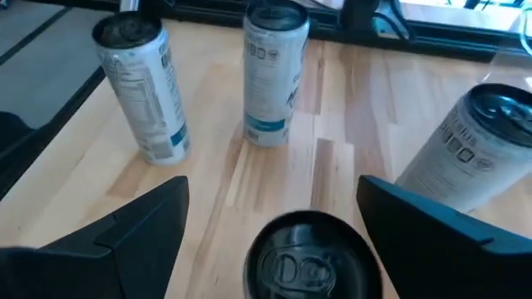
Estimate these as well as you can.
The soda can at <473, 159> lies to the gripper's right.
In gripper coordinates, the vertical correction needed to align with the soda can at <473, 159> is 21 mm down.
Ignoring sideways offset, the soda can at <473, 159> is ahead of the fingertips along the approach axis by 68 mm.
